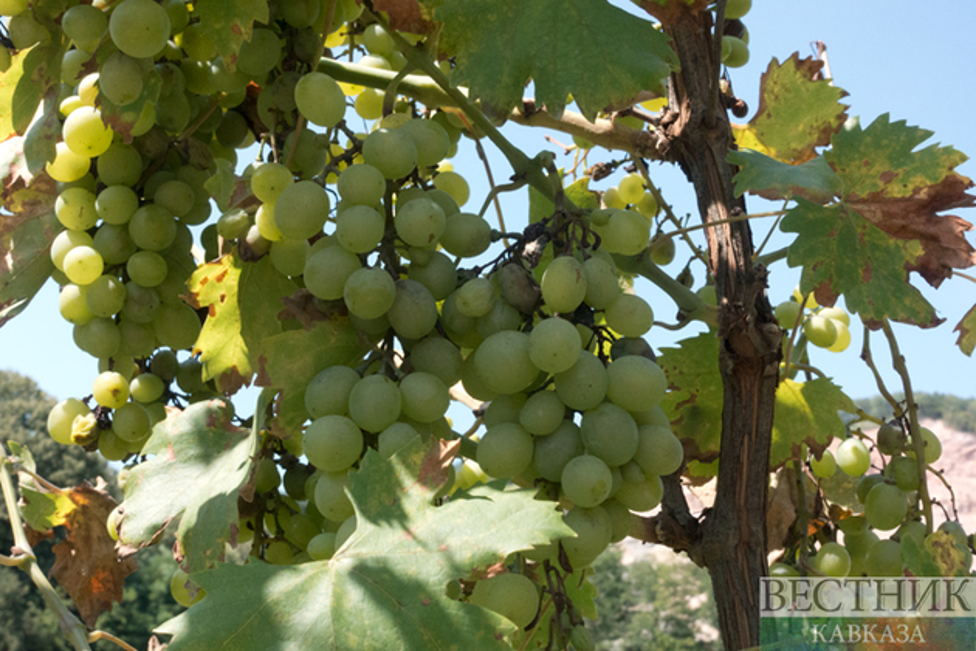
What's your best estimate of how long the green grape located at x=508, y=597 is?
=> I'd guess 2 cm.
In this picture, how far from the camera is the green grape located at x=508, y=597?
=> Looks like 31 cm.
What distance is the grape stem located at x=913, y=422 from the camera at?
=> I'd say 46 cm.
